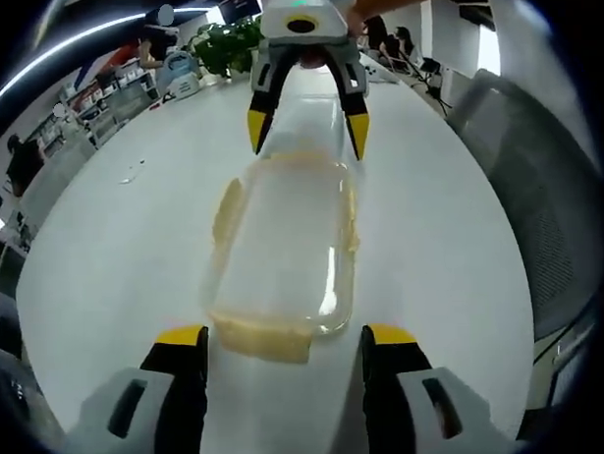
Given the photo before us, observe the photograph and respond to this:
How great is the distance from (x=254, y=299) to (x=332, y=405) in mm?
92

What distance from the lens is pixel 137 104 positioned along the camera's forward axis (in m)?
1.584

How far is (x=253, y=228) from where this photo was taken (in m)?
0.178

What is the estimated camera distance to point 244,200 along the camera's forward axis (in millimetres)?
199

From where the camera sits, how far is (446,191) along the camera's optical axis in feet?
0.631

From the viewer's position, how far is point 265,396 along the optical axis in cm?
9.8

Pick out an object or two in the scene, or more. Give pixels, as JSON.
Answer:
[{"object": "clear rectangular plastic food container", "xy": [285, 258]}, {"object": "large round white tabletop", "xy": [112, 250]}, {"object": "grey mesh-backed office chair", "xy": [534, 199]}, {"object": "bushy green potted plant", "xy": [225, 44]}]

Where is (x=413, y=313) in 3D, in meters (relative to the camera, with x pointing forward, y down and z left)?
(0.123, 0.061, -0.080)

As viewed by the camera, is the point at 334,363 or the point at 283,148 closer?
the point at 334,363

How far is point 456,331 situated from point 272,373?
0.444 ft

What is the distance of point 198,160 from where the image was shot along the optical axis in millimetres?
262

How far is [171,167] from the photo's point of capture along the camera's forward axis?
0.863 feet

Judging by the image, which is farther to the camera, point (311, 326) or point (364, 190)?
point (364, 190)

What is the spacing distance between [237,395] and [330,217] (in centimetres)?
15.7

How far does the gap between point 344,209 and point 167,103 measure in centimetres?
90.7

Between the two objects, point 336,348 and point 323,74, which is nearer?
point 336,348

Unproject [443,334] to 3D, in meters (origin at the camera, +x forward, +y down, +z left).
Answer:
(0.109, 0.076, -0.104)

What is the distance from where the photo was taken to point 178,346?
74 millimetres
